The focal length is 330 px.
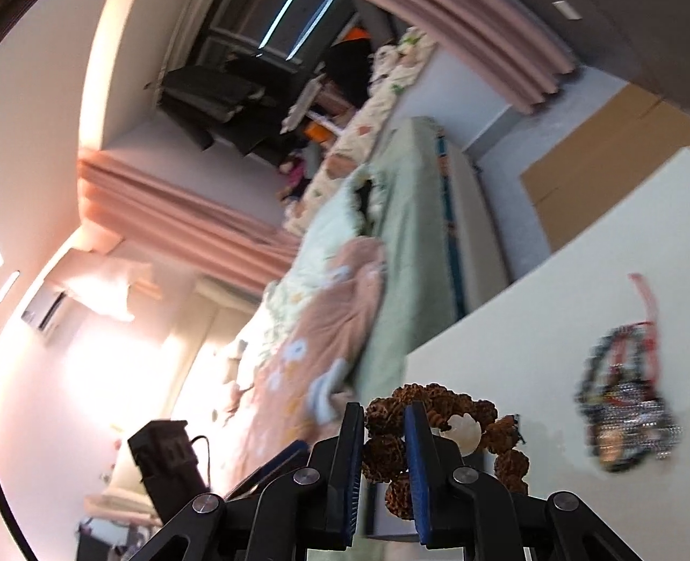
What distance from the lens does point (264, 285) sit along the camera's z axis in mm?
2468

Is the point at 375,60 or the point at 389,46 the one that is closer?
the point at 389,46

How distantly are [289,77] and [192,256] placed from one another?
1601 millimetres

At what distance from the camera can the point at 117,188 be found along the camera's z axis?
75.12 inches

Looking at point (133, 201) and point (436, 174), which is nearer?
point (436, 174)

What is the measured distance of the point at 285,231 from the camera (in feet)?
7.322

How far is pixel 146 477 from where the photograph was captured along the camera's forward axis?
0.608 feet

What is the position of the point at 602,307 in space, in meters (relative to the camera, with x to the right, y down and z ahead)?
(0.207, 0.015, 0.209)

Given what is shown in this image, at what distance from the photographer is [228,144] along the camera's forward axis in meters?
2.627

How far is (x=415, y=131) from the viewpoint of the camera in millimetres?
1253

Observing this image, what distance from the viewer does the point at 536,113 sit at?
4.193 feet

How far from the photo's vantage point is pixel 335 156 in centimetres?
178.7

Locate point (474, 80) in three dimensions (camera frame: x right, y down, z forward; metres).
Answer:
(0.594, -1.019, 1.332)

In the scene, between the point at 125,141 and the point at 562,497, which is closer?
the point at 562,497

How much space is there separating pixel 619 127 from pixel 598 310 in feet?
3.457

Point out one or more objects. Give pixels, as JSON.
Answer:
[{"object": "brown bead bracelet", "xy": [432, 415]}]

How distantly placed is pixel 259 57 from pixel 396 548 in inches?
117.46

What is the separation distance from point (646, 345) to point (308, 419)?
19.50 inches
